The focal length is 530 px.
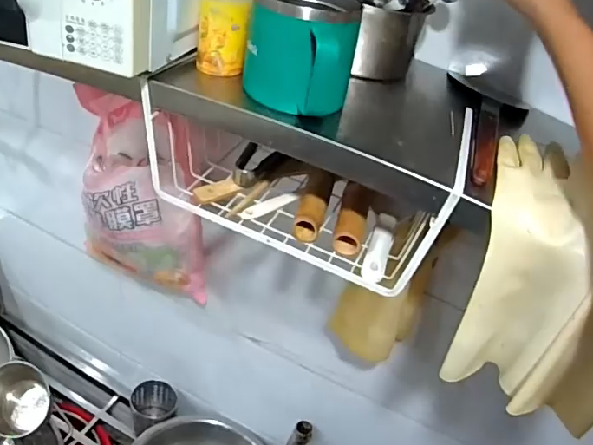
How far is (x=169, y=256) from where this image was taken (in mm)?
875

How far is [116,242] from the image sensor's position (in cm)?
84.2

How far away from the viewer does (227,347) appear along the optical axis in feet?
3.66

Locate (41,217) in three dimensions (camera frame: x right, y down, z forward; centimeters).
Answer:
(-61.7, -1.4, 119.2)

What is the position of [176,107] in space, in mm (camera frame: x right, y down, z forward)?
(-111, -111, 491)

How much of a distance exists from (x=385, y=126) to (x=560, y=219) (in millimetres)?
187

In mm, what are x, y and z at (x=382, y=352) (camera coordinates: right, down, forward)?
(138, 195, 799)

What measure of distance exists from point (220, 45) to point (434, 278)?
0.52 m

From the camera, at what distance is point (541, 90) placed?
60.9 cm

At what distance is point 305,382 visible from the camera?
1.06m

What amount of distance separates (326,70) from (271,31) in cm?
5.9

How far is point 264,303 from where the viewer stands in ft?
3.26

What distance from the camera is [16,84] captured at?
94.3 centimetres

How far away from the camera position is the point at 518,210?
0.41m

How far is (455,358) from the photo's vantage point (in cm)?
48.5
